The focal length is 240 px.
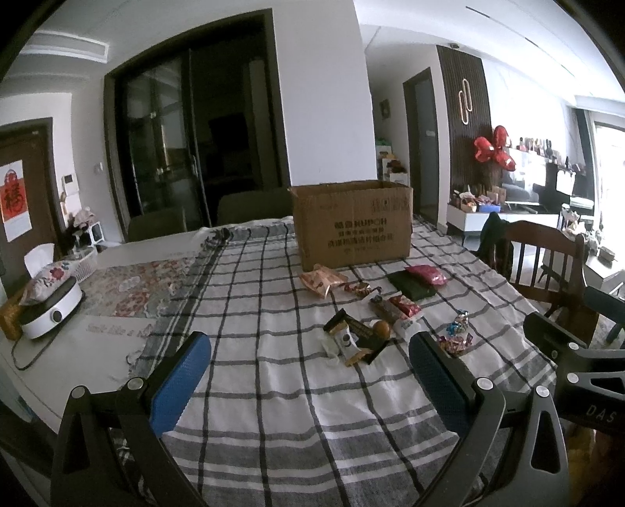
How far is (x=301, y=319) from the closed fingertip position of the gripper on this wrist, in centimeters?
21.5

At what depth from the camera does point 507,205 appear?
80.58 inches

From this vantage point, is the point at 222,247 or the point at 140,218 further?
the point at 140,218

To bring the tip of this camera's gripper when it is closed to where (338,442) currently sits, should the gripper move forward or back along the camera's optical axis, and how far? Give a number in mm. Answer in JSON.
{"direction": "forward", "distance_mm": 40}

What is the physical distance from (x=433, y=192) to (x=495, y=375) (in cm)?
317.2

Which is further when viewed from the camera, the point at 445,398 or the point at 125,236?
the point at 125,236

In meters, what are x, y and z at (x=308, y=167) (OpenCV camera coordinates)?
(-0.009, -0.642, 1.494)

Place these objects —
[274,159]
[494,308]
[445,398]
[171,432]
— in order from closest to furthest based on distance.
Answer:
[445,398]
[171,432]
[494,308]
[274,159]

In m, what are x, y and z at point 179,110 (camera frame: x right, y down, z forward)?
(-0.994, -1.182, 1.346)

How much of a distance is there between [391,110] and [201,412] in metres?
4.506

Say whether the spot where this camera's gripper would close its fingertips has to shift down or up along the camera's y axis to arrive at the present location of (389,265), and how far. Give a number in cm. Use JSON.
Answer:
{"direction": "up", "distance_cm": 3.4}

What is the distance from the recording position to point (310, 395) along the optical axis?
0.730ft

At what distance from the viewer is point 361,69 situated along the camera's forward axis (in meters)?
1.187

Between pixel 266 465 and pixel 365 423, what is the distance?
3.91 inches

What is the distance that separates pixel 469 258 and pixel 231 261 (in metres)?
0.552

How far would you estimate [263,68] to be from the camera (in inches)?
49.49

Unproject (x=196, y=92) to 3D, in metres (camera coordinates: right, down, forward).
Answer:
(-0.857, -1.306, 1.316)

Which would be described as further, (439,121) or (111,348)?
(439,121)

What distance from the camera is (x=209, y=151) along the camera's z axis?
155.0cm

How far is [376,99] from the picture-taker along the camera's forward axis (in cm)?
362.6

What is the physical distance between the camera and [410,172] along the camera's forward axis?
3.251 metres

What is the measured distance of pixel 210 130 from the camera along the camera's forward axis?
58.26 inches

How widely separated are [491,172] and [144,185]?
347.4 cm

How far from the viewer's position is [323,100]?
1291 millimetres

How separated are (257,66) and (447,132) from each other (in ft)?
6.589

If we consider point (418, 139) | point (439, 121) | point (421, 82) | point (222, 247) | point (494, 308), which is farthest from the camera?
point (418, 139)

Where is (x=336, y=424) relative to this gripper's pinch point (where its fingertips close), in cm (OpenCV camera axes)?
(2.6, 11.4, 5.8)
